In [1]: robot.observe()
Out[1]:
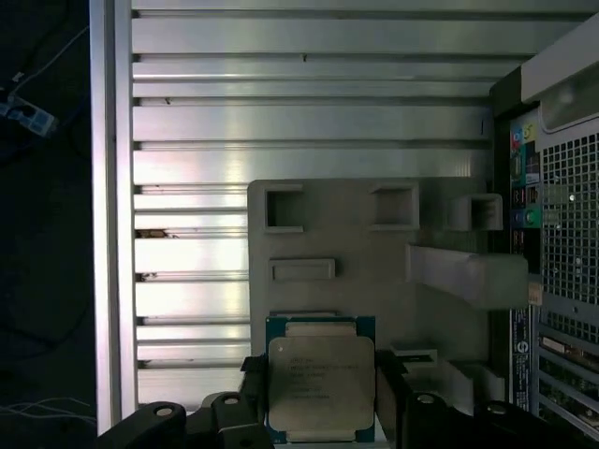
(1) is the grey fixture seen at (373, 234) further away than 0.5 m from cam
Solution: no
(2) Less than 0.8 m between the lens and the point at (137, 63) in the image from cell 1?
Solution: yes
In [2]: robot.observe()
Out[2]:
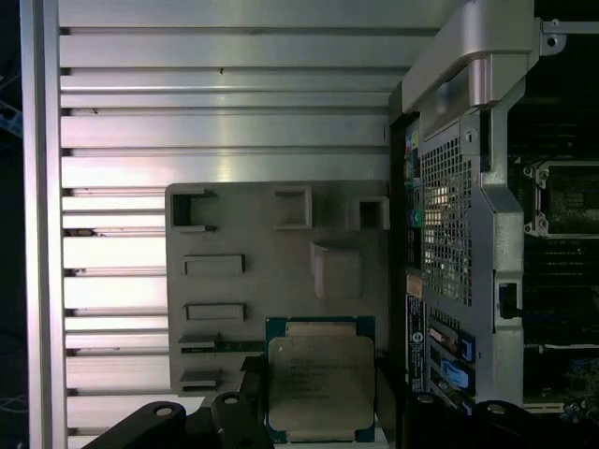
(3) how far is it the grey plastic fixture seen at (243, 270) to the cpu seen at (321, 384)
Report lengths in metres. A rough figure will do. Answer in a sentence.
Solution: The direct distance between the grey plastic fixture seen at (243, 270) and the cpu seen at (321, 384) works out to 0.22 m.
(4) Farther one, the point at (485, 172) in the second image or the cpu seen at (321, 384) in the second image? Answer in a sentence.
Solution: Of the two, the point at (485, 172) in the second image and the cpu seen at (321, 384) in the second image, the farther is the point at (485, 172) in the second image.
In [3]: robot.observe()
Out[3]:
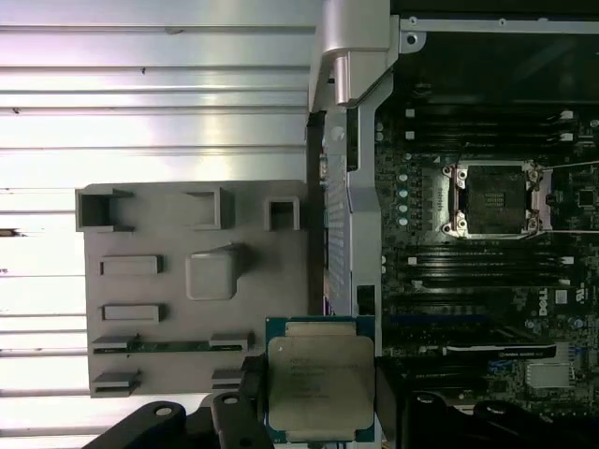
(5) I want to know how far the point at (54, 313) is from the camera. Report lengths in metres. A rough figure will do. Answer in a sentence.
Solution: The distance from the camera to the point at (54, 313) is 0.36 m.
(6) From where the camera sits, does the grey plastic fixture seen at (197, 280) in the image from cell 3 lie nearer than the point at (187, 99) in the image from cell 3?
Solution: yes
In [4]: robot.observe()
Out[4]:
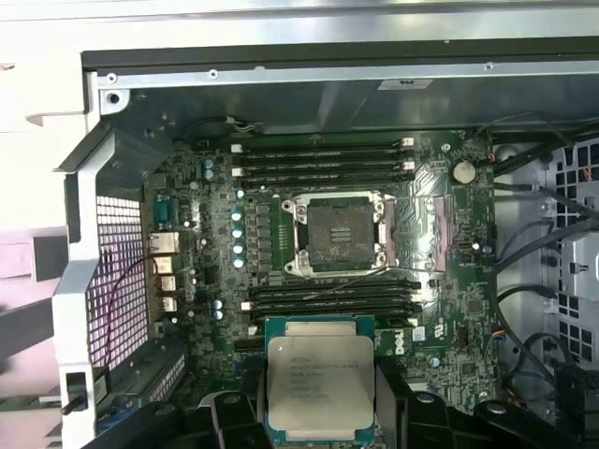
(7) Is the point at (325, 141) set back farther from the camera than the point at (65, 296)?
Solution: yes
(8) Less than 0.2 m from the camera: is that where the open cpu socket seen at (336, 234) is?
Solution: no
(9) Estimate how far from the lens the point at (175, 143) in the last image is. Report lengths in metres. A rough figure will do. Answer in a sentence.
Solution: The point at (175, 143) in the last image is at a depth of 0.33 m.
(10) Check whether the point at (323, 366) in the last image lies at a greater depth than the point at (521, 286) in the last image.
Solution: no
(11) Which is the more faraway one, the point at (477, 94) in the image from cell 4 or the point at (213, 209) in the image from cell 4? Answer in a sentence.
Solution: Looking at the point at (477, 94) in the image from cell 4 and the point at (213, 209) in the image from cell 4, the one further back is the point at (213, 209) in the image from cell 4.
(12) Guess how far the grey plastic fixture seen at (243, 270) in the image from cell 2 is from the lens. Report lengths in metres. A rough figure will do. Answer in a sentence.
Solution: Looking through the camera, the grey plastic fixture seen at (243, 270) in the image from cell 2 is about 0.36 m away.
